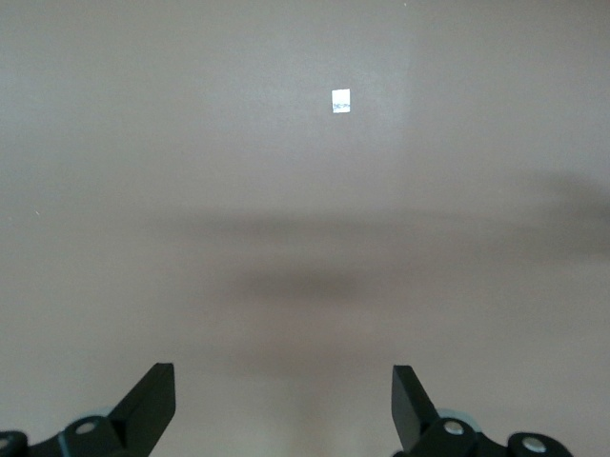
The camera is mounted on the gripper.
**Question:** Could you tell me how far apart the spot at pixel <335, 204> and the spot at pixel <352, 29> really are? (in inches) Tell me briefly.
**Answer:** Roughly 9.3in.

**Question:** Work out how far the spot at pixel <17, 269> is from the camera's viewpoint. (in inches) Tell me briefly.
**Answer:** It's 22.4in away.

**Question:** how much further is the spot at pixel <2, 234> than the spot at pixel <523, 440> from the cam
(in inches) Tell me briefly.
**Answer:** Roughly 18.1in.

**Question:** how far is it the spot at pixel <219, 219> to the spot at pixel <17, 269>
(in inches) Tell me briefly.
**Answer:** It's about 13.0in.

**Question:** Let me know the depth of the spot at pixel <145, 179>. (in inches) Tell me briefly.
**Answer:** It's roughly 21.1in from the lens.

